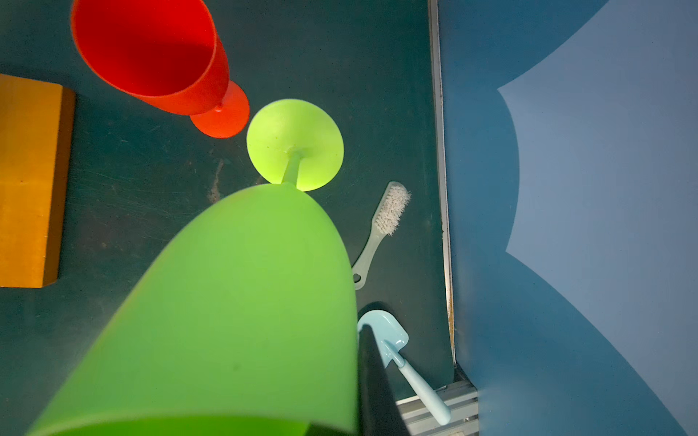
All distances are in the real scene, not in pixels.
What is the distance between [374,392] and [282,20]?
1.337 ft

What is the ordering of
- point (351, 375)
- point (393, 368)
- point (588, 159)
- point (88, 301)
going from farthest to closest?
point (393, 368) → point (88, 301) → point (588, 159) → point (351, 375)

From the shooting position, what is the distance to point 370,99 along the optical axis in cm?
37.4

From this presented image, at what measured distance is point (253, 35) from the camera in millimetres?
332

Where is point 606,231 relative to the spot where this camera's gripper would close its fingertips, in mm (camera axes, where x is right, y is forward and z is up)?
(245, 139, 26)

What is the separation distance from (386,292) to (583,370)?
9.20 inches

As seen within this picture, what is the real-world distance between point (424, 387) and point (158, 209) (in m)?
0.451

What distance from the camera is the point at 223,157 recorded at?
0.329 meters

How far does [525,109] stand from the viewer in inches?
11.97

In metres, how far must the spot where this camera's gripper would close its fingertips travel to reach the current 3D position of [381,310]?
0.319

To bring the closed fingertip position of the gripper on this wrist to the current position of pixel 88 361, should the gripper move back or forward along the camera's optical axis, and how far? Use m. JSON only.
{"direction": "back", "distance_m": 0.051}

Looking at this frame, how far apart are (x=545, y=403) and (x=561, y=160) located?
0.277m

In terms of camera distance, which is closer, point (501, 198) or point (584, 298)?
point (584, 298)

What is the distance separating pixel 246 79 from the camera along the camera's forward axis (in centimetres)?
33.2

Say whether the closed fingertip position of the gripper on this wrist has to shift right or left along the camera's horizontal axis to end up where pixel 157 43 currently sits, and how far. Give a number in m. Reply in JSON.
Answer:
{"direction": "left", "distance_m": 0.168}

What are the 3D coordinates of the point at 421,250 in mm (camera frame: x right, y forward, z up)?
(118, 404, -71)

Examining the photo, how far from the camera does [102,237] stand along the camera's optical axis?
300 mm

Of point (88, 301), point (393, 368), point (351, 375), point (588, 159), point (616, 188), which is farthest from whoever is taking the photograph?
point (393, 368)

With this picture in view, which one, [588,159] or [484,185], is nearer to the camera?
[588,159]

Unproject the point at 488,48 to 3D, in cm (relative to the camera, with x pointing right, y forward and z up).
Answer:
(19.7, 34.9, 20.7)

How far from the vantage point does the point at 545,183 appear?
28.7cm

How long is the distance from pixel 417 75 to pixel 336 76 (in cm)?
13.1

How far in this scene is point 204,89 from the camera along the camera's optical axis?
0.193 m

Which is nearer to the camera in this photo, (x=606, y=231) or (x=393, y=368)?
(x=606, y=231)

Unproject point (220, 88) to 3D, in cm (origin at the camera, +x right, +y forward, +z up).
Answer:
(-11.5, 21.6, 9.5)

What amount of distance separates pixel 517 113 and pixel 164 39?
1.287 ft

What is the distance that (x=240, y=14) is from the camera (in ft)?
1.072
